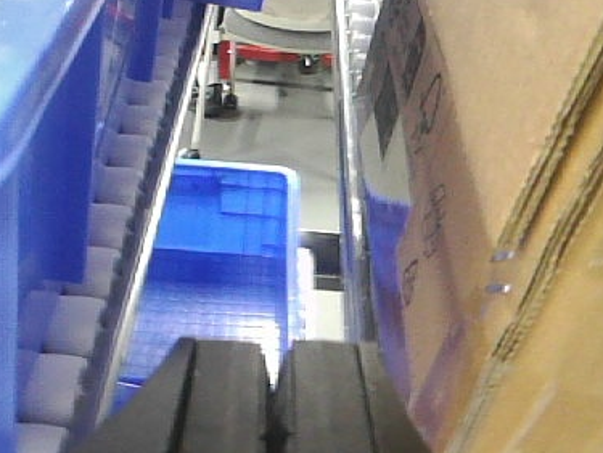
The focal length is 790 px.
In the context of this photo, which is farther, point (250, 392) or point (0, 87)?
point (0, 87)

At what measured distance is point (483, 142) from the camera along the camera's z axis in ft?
0.791

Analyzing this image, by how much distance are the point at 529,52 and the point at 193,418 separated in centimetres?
15.6

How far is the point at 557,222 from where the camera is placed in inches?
7.70

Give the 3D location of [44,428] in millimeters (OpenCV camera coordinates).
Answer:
(-100, 78, 303)

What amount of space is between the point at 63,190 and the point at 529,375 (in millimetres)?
185

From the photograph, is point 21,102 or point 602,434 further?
point 602,434

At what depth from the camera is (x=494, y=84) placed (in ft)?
0.786

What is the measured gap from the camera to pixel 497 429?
227mm

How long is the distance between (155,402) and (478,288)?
14.8 cm

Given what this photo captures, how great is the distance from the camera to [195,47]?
63.1cm

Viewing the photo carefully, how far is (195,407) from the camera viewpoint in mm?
97

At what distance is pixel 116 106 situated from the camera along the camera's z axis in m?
0.459

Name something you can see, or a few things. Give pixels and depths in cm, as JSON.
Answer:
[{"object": "box", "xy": [597, 293], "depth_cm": 19.4}]

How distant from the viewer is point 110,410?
0.335m

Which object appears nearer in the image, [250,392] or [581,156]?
[250,392]

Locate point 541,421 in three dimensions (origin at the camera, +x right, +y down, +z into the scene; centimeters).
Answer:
(6.6, 5.4, 22.5)

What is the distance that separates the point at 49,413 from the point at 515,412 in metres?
0.183
